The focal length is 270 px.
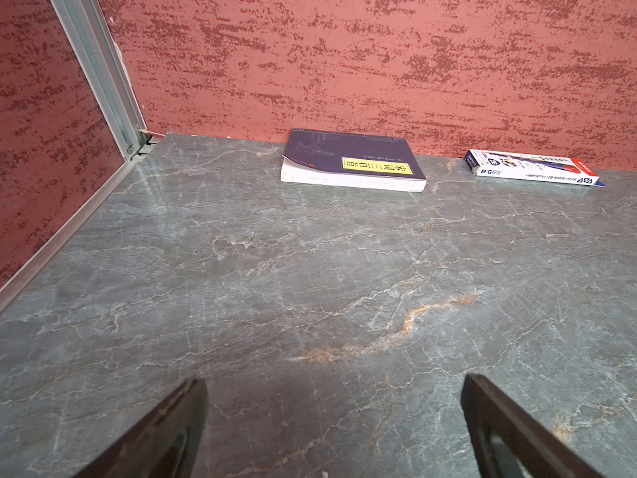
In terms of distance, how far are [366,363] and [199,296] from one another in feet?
0.465

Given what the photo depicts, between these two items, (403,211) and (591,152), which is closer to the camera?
(403,211)

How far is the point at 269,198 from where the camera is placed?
31.8 cm

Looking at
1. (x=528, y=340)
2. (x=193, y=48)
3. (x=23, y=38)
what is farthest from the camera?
(x=193, y=48)

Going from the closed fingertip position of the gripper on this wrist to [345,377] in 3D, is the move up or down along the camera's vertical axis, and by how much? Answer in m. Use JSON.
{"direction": "down", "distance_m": 0.041}

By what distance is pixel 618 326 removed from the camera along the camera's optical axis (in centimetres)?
21.8

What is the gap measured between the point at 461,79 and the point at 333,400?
415mm

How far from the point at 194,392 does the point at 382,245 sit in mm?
216

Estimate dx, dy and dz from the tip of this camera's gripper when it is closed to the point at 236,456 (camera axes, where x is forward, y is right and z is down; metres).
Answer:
(0.061, -0.053, 0.066)

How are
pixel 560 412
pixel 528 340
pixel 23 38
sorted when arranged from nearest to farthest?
pixel 560 412
pixel 528 340
pixel 23 38

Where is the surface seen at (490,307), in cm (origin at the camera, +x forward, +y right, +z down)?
(22.7, 15.2, 5.7)

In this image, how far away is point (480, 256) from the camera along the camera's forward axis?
0.268m

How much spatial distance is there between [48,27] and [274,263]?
0.352m

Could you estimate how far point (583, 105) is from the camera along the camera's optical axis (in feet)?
1.247

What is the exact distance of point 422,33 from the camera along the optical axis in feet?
1.112

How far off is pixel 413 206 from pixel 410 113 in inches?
6.58

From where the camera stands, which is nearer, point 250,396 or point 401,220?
point 250,396

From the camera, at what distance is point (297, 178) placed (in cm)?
34.1

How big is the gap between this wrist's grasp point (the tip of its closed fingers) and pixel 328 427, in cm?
9.3

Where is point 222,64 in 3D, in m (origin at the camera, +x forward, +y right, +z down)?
(0.376, -0.131, -0.224)

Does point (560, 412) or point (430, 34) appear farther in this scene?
point (430, 34)

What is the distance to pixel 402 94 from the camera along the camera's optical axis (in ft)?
1.268

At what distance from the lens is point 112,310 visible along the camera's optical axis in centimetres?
21.5

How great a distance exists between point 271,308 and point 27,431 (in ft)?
0.485

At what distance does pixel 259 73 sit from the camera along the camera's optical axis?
14.98 inches

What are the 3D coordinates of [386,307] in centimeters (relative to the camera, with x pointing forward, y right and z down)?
(22.5, 5.8, 5.5)

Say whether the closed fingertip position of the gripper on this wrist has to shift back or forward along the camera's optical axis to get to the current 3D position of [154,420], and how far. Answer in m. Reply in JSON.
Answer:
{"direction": "back", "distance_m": 0.019}
